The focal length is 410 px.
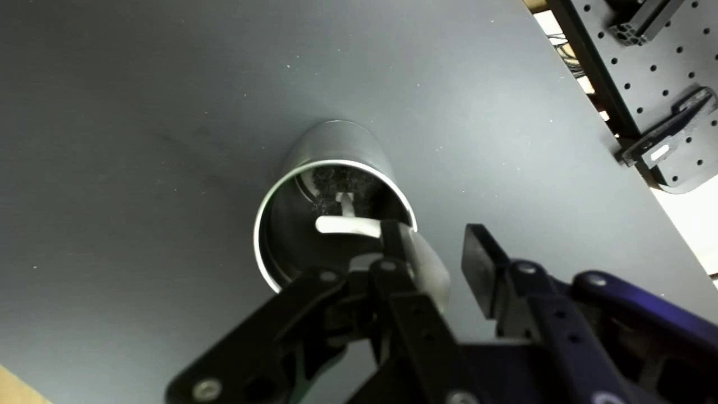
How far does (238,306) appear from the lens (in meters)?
0.473

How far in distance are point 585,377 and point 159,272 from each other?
46.8 centimetres

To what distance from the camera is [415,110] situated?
422 mm

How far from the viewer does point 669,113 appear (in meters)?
0.433

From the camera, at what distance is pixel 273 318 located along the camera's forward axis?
0.100 metres

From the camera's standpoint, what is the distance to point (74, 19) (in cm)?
38.7

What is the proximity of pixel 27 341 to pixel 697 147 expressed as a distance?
77.9 cm

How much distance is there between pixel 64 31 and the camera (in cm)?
38.9

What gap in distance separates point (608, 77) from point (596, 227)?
16.2 cm

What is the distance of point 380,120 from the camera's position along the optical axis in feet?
1.388

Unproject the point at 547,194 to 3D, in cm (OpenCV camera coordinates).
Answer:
(20.5, -1.0, 45.1)

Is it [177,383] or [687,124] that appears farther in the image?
[687,124]

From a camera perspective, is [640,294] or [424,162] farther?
[424,162]

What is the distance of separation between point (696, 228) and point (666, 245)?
0.056 m

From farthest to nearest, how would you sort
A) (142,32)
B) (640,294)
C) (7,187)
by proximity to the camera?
(7,187) → (142,32) → (640,294)

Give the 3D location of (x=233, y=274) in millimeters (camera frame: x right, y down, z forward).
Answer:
(-143, 79, 462)

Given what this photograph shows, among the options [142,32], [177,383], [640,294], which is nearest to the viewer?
[177,383]

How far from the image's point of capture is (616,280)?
0.120 metres

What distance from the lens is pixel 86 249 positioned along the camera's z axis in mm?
448

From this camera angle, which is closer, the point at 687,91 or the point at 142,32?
the point at 142,32

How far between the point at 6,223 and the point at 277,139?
0.993 feet

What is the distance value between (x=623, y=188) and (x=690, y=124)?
8.5 cm

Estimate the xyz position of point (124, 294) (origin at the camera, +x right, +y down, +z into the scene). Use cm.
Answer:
(-26.6, 10.2, 46.4)
